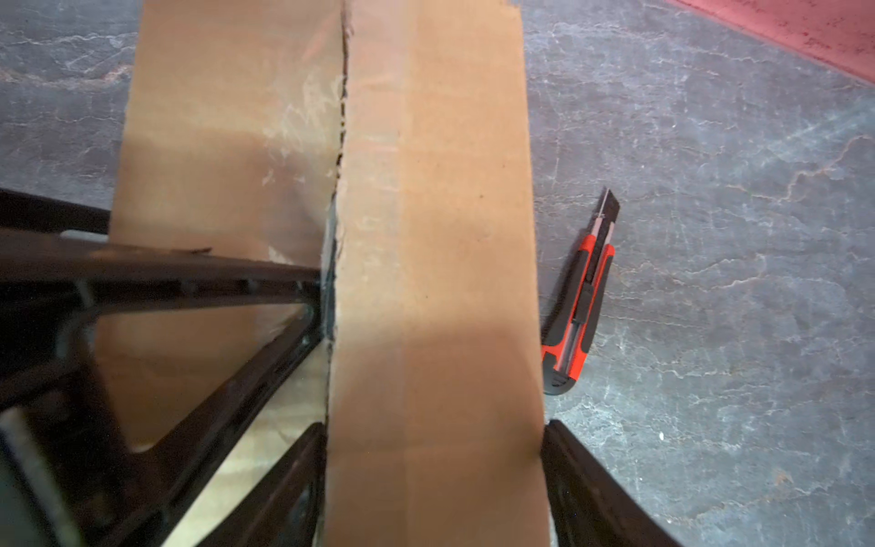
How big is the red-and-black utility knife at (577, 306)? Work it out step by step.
Real size ~ 18.5 cm
Opposite edges: (548, 394), (614, 197)
Apparent size = sqrt((614 - 548)**2 + (394 - 197)**2) = 208 px
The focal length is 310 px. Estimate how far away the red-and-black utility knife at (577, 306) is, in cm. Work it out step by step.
Depth = focal length * real size / apparent size = 310 * 18.5 / 208 = 27.6 cm
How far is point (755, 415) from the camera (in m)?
0.29
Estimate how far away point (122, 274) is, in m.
0.05
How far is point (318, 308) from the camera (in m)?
0.10
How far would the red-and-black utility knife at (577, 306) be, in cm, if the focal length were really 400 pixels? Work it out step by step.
Depth = focal length * real size / apparent size = 400 * 18.5 / 208 = 35.6 cm
